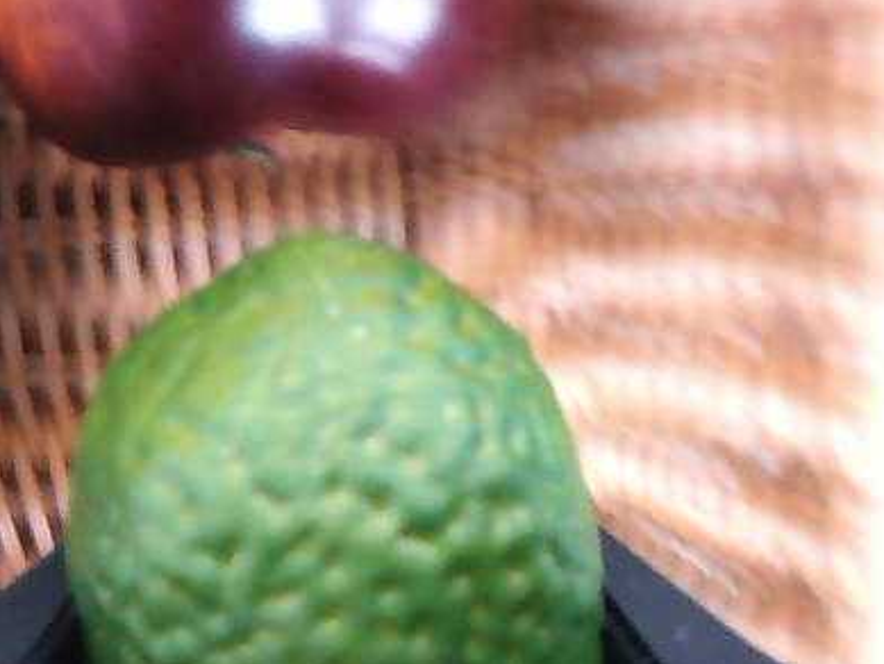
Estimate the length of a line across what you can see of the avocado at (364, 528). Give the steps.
Physical size ≈ 4.5 cm
Opposite edges: (69, 528), (596, 528)
Size in the image = 596 - 69 = 527 px
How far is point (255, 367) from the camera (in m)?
0.08
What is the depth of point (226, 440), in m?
0.08
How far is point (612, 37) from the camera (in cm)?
14.9
